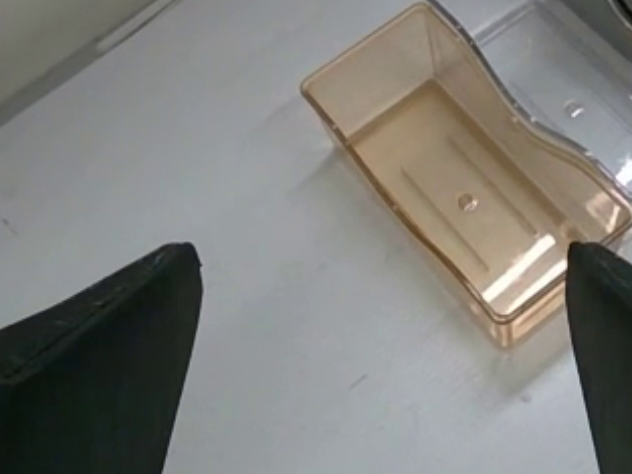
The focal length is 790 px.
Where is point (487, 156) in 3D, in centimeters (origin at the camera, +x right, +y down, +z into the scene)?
(9.6, -4.5, 43.1)

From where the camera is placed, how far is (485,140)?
435 millimetres

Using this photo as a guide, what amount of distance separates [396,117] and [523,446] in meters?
0.194

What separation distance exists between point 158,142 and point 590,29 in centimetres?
26.6

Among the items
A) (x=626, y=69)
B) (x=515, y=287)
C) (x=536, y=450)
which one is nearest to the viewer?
(x=536, y=450)

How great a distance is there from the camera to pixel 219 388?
41.8 cm

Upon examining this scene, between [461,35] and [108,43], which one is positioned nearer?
[461,35]

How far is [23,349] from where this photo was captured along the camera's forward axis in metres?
0.099

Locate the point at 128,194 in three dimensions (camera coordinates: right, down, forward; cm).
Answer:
(-10.8, -2.6, 47.6)

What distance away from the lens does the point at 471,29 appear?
0.462m

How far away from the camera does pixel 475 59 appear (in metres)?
0.391

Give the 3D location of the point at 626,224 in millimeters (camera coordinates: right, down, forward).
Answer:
(136, -5, 334)

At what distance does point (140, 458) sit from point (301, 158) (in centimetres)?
34.2

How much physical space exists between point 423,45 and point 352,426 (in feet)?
0.672

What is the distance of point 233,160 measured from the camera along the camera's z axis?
46.8cm

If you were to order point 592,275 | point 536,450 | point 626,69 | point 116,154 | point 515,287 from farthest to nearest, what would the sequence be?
point 116,154
point 626,69
point 515,287
point 536,450
point 592,275

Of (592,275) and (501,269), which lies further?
(501,269)

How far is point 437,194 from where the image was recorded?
429 millimetres

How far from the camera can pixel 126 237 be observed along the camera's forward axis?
0.465 meters

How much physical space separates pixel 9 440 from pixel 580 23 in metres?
0.432

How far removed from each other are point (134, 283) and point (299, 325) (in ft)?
0.979

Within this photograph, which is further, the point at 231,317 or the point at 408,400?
the point at 231,317

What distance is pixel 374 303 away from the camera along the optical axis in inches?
16.34
